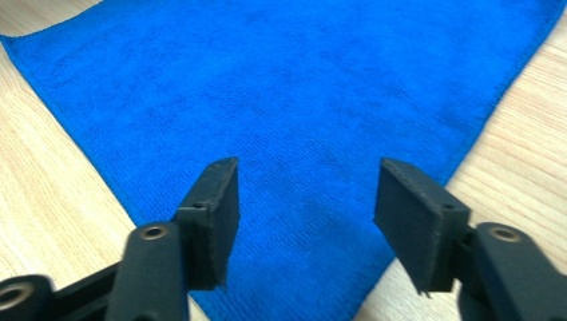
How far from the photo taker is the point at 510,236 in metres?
0.06

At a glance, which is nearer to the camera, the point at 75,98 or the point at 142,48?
the point at 75,98

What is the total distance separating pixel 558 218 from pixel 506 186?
2.3cm

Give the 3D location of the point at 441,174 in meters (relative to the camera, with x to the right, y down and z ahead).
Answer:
(0.080, 0.007, 0.146)

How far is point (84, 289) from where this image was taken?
0.06 meters

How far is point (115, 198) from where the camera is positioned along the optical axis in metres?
0.15

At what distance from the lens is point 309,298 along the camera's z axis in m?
0.12

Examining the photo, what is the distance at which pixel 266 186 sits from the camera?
0.492ft

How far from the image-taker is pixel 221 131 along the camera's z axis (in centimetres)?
17.0

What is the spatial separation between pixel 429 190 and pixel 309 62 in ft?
0.46

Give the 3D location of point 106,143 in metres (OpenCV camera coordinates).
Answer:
(-0.105, -0.010, 0.172)

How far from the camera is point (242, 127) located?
170 mm

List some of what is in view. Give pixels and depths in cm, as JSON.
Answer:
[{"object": "blue cloth", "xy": [294, 121], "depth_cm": 17.0}]

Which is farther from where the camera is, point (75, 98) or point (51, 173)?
point (75, 98)

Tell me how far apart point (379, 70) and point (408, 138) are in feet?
0.17

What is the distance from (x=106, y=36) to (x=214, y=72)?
10.3cm

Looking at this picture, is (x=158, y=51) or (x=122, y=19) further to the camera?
(x=122, y=19)

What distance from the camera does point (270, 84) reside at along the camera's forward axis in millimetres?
186
